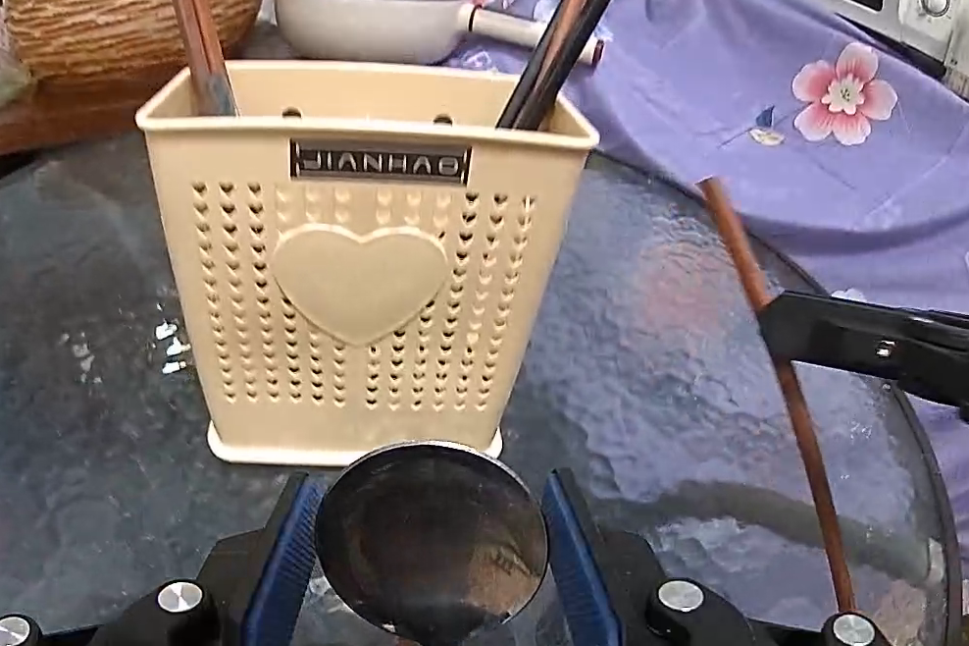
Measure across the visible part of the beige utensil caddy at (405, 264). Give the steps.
Real size ≈ 12.9 cm
Edge pixels: (172, 264), (552, 264)
Size in the image = 552 - 172 = 380 px
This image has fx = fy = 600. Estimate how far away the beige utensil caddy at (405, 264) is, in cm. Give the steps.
Depth = focal length · real size / size in the image = 600 · 12.9 / 380 = 20.4 cm
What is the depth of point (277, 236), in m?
0.18
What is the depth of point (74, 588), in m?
0.19
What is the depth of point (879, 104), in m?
0.60
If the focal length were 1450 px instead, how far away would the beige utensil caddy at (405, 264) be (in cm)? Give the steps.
Depth = focal length · real size / size in the image = 1450 · 12.9 / 380 = 49.2 cm
